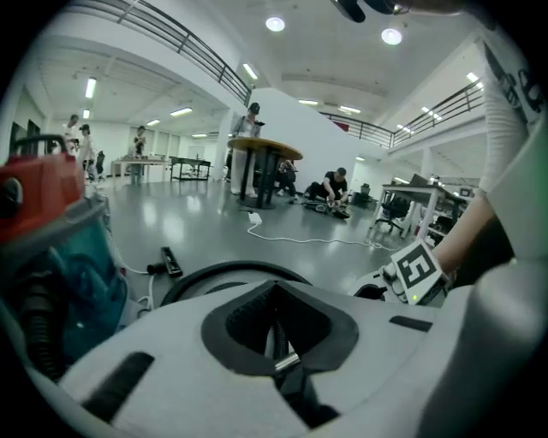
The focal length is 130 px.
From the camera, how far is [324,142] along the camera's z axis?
3.58 m

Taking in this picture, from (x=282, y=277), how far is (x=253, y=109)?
7.748 ft

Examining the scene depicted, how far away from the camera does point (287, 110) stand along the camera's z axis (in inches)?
137.27

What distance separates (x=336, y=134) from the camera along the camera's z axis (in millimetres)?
3442

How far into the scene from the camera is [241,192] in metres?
1.86

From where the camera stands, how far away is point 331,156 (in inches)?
143.99

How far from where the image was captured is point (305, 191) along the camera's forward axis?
4.08 metres

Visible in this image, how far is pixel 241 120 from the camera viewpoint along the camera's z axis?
182.2 cm

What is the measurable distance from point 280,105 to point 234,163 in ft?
10.71

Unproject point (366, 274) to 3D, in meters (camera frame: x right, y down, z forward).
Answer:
(0.571, 0.345, 0.655)

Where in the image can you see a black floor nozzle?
[169, 261]

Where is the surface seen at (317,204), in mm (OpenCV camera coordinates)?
(754, -244, 2166)

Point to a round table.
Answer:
(261, 150)

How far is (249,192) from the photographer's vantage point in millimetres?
2228

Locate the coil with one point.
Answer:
(232, 269)
